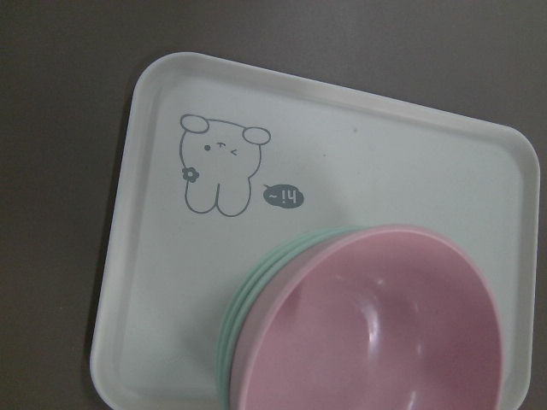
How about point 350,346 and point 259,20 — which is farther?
point 259,20

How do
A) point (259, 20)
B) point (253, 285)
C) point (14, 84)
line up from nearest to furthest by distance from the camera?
point (253, 285) → point (14, 84) → point (259, 20)

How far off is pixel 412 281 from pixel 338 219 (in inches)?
2.67

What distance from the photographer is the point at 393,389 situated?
0.813ft

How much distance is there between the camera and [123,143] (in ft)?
0.803

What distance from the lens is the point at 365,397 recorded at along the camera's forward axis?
25.0 cm

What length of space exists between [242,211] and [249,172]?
2.6 centimetres

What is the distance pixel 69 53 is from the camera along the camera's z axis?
0.241 m

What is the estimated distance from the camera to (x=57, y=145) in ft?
0.772

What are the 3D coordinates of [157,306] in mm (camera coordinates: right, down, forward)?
(-71, 60, 242)

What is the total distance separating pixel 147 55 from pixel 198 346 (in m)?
0.186

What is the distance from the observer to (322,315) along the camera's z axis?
9.76 inches

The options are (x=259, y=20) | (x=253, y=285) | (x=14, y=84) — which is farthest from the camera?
(x=259, y=20)

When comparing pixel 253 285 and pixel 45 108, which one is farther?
pixel 45 108

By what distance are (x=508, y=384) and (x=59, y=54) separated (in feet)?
1.283

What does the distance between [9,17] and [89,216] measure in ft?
0.417

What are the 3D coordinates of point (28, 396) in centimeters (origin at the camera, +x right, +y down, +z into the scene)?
(-13.7, 10.6, 22.1)

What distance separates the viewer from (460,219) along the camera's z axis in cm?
30.4

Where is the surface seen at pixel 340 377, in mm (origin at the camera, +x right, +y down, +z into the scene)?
(42, 107, 250)

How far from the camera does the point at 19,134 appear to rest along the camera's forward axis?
230mm

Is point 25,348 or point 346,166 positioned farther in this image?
point 346,166

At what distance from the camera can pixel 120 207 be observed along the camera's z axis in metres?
0.239

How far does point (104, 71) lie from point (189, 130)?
62 millimetres
